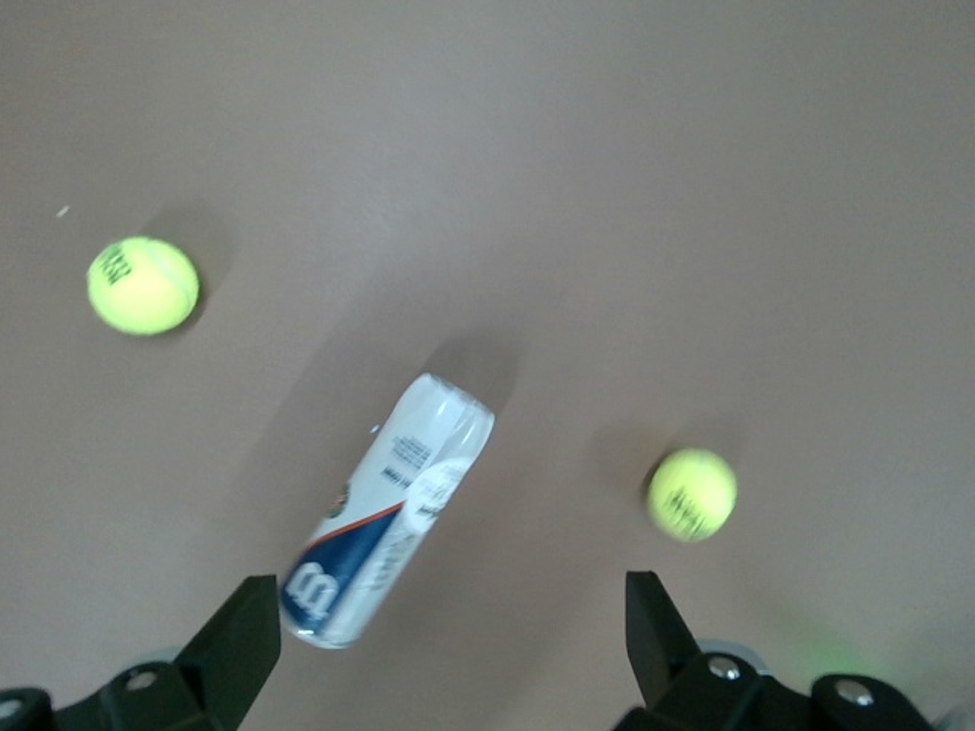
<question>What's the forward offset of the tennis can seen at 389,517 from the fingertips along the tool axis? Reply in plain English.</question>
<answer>Looks like 26.3 cm.</answer>
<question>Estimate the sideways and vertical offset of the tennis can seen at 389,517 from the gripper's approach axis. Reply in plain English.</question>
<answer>Shift 6.2 cm to the left and 8.1 cm down.</answer>
